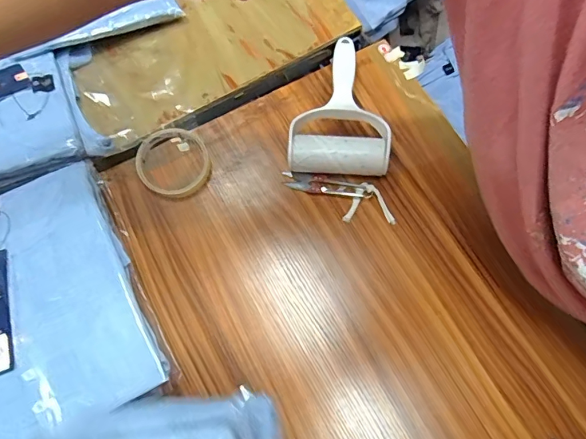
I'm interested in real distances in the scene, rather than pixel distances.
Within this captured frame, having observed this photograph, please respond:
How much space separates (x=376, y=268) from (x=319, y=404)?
15.4cm

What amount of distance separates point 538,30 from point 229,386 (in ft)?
1.269

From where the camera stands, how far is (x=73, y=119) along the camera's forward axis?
518 mm

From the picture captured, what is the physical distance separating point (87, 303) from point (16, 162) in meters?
0.176

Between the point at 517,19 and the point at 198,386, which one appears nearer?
the point at 517,19

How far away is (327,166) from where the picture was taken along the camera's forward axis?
1.626 feet

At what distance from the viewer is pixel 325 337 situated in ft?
1.526

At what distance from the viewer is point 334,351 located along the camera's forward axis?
459 millimetres

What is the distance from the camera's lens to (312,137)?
50.1cm

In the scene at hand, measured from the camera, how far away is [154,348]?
0.414 meters

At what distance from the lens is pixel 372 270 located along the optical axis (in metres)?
0.493

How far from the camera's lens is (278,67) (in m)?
0.567

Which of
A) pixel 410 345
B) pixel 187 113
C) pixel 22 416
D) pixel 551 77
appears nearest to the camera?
pixel 551 77

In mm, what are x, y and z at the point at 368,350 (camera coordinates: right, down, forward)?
(78, 135, 459)

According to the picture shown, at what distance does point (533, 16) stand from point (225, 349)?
15.15 inches

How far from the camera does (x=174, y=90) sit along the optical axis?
560 millimetres

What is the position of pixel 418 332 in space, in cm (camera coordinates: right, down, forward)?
(13.3, 12.1, 46.9)

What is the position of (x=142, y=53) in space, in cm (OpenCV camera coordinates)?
(-19.5, -21.5, 58.9)

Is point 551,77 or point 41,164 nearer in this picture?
point 551,77

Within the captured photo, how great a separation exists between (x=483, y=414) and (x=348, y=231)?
22.6 centimetres

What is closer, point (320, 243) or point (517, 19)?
point (517, 19)

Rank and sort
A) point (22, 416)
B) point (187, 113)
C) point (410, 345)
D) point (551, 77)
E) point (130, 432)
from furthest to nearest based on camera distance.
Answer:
point (187, 113) > point (410, 345) > point (22, 416) > point (130, 432) > point (551, 77)
